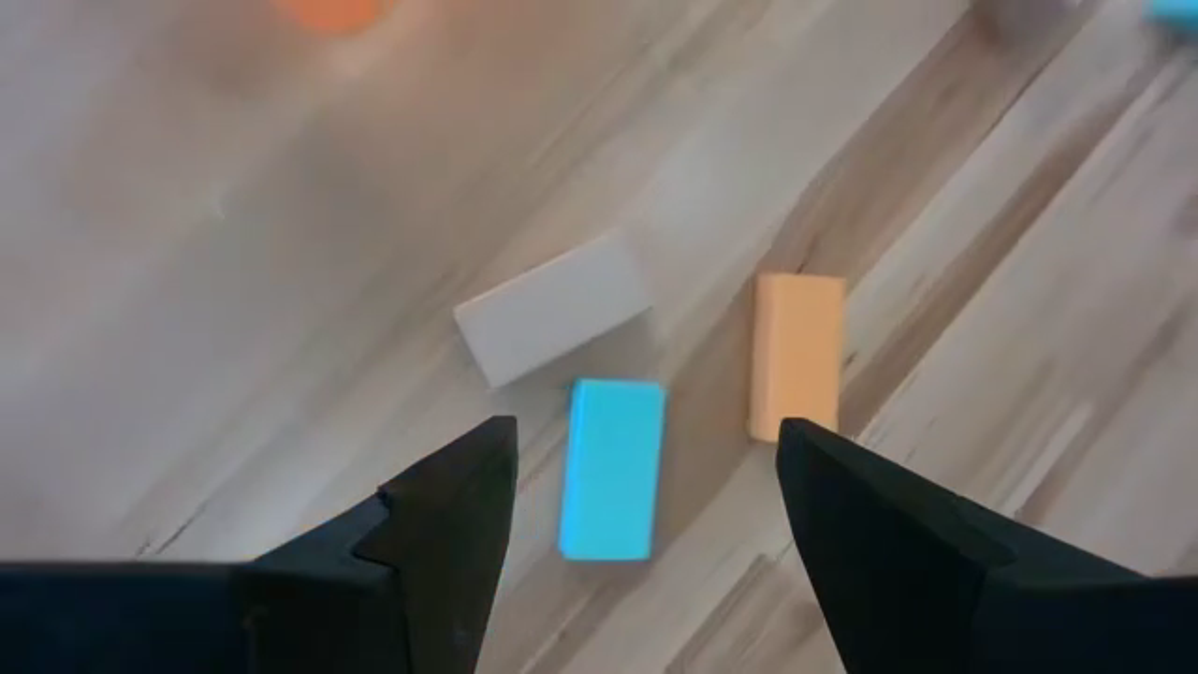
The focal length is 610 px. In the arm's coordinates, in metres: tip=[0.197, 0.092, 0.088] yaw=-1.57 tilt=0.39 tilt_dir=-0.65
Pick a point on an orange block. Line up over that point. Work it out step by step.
Orange block: at (800, 300)
Spot straight below the gripper: (561, 386)
Gap right in the picture: about 0.085 m
Gap up in the picture: about 0.030 m
Picture right, in the arm's axes = (cos(yaw), sin(yaw)) = (cos(-1.57), sin(-1.57)) = (0.001, -1.000)
Picture up, in the arm's axes = (-sin(yaw), cos(yaw)) = (1.000, 0.001)
Move = gap right * picture right + gap up * picture up = 0.085 * (0.001, -1.000) + 0.030 * (1.000, 0.001) = (0.030, -0.085) m
Target = tip + move = (0.197, 0.092) + (0.030, -0.085) = (0.227, 0.007) m
Length of the move = sqrt(0.030^2 + (-0.085)^2) = 0.090 m
Lined up to begin with (within 0.02 m)? 0.090 >= 0.02, so no
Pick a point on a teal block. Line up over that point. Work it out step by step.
Teal block: at (618, 409)
Spot straight below the gripper: (561, 386)
Gap right in the picture: about 0.018 m
Gap up in the picture: about -0.006 m
Picture right, in the arm's axes = (cos(yaw), sin(yaw)) = (cos(-1.57), sin(-1.57)) = (0.001, -1.000)
Picture up, in the arm's axes = (-sin(yaw), cos(yaw)) = (1.000, 0.001)
Move = gap right * picture right + gap up * picture up = 0.018 * (0.001, -1.000) + (-0.006) * (1.000, 0.001) = (-0.006, -0.018) m
Target = tip + move = (0.197, 0.092) + (-0.006, -0.018) = (0.191, 0.074) m
Length of the move = sqrt((-0.006)^2 + (-0.018)^2) = 0.019 m
Lined up to begin with (within 0.02 m)? 0.019 < 0.02, so yes
